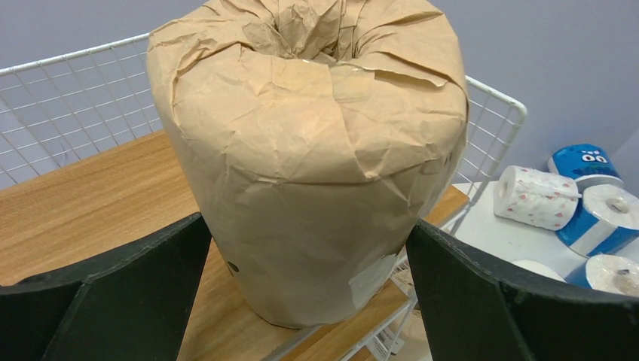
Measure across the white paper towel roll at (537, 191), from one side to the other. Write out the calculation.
Physical size ≈ 10.8 cm
Edges: (529, 224), (542, 172)
Size in pixels = √((542 - 529)² + (224 - 172)²) = 54 px
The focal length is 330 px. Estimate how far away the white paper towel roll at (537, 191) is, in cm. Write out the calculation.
Depth = focal length × physical size / size in pixels = 330 × 10.8 / 54 = 66.0 cm
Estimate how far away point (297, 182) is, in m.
0.067
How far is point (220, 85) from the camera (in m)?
0.076
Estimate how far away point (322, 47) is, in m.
0.113
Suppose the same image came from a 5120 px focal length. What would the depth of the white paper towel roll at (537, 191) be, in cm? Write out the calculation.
Depth = focal length × physical size / size in pixels = 5120 × 10.8 / 54 = 1024.0 cm
